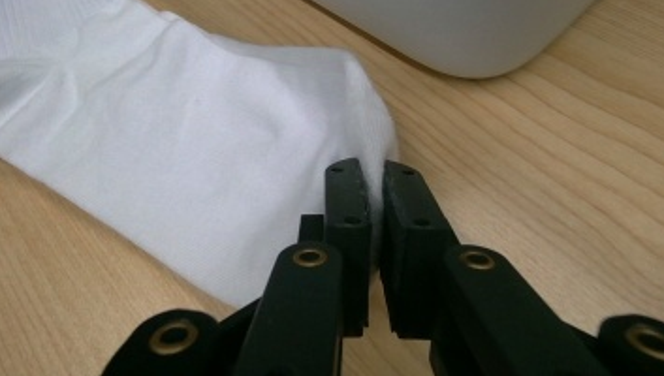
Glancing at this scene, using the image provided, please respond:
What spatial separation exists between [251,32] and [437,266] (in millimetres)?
141

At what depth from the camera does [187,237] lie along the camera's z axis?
12.0cm

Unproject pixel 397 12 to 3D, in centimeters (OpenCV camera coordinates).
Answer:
(2.3, -6.0, 13.8)

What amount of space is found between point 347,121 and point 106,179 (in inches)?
3.37

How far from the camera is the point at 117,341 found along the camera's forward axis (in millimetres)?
123

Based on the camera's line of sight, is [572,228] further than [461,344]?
Yes

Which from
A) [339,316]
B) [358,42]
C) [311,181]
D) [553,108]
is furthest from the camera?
[358,42]

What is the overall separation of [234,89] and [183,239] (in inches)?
2.33

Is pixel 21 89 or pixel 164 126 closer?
pixel 164 126

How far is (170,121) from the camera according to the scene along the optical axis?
15.0 cm

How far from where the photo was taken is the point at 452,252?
2.87 inches

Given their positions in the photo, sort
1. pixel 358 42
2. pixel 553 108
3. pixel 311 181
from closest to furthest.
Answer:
1. pixel 311 181
2. pixel 553 108
3. pixel 358 42

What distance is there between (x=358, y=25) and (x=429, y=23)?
3.8 centimetres

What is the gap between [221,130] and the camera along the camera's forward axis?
141 mm

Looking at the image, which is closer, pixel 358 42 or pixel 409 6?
pixel 409 6

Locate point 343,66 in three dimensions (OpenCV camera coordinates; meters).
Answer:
(0.004, -0.041, 0.138)

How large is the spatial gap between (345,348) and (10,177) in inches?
5.51

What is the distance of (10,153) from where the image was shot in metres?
0.156

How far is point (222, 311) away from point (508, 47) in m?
0.119

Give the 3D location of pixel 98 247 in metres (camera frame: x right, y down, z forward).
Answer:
(-0.078, 0.020, 0.138)

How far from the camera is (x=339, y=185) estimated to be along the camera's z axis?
9.2cm

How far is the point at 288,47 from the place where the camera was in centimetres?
16.1

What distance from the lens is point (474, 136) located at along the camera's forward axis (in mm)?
141
